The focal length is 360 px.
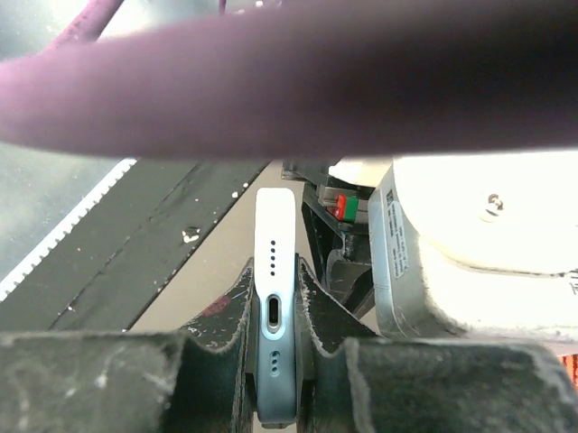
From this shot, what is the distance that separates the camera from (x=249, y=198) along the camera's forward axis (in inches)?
16.24

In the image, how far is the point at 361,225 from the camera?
11.5 centimetres

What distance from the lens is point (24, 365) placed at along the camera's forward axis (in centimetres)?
3.2

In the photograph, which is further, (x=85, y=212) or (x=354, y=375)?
(x=85, y=212)

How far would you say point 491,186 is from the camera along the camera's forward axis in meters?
0.061

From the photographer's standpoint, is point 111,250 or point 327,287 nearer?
point 327,287

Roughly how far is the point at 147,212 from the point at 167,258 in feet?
0.183

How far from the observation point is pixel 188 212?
1.298 feet

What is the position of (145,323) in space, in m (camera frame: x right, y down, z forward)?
(-0.149, 0.108, 0.366)

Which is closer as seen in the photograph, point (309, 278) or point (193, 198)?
point (309, 278)

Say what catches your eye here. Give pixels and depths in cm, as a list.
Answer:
- phone (275, 225): 10.5 cm

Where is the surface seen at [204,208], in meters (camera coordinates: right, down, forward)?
(-0.095, -0.012, 0.400)

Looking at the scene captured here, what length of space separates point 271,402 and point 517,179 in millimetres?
85

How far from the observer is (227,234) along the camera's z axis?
1.310ft

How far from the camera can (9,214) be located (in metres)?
0.370

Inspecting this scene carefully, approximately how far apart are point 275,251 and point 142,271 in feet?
1.029

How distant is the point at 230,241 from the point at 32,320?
21.1 cm

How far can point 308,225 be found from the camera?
8.03 inches
